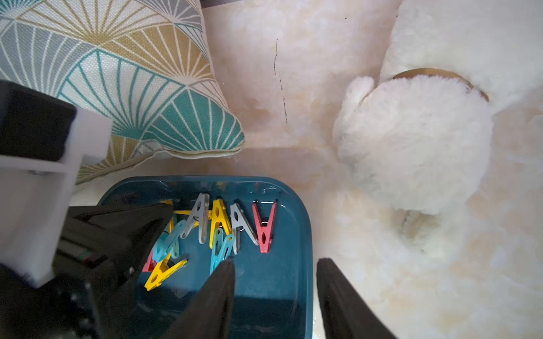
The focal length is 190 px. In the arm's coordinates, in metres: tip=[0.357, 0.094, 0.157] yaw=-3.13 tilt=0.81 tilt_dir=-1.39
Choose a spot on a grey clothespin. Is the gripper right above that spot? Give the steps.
Grey clothespin: pixel (240, 224)
Spot straight below the gripper: (294, 253)
Gap right in the picture ~ -0.066 m
Gap up in the picture ~ 0.031 m
Picture right, in the arm's axes = (cos(yaw), sin(yaw)) = (cos(-3.13), sin(-3.13)) = (-1.000, -0.012)
Picture up, in the arm's axes = (-sin(yaw), cos(yaw)) = (0.012, -1.000)
Move = gap right * picture right + gap up * picture up = -0.066 * (-1.000, -0.012) + 0.031 * (0.012, -1.000) = (0.066, -0.030) m
New position = tip + move = (0.357, 0.094) + (0.066, -0.030) = (0.423, 0.064) m
Length of the move = sqrt(0.066**2 + (-0.030)**2) = 0.072 m
Lined up (within 0.02 m)? 0.072 >= 0.02, so no
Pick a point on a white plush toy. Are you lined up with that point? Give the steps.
White plush toy: pixel (464, 57)
Spot straight below the gripper: (294, 253)
Gap right in the picture ~ 0.147 m
Gap up in the picture ~ 0.146 m
Picture right, in the arm's axes = (cos(yaw), sin(yaw)) = (cos(-3.13), sin(-3.13)) = (-1.000, -0.012)
Picture up, in the arm's axes = (-sin(yaw), cos(yaw)) = (0.012, -1.000)
Move = gap right * picture right + gap up * picture up = 0.147 * (-1.000, -0.012) + 0.146 * (0.012, -1.000) = (-0.145, -0.148) m
New position = tip + move = (0.357, 0.094) + (-0.145, -0.148) = (0.212, -0.054) m
Length of the move = sqrt((-0.145)**2 + (-0.148)**2) = 0.207 m
Lined up (within 0.02 m)? 0.207 >= 0.02, so no
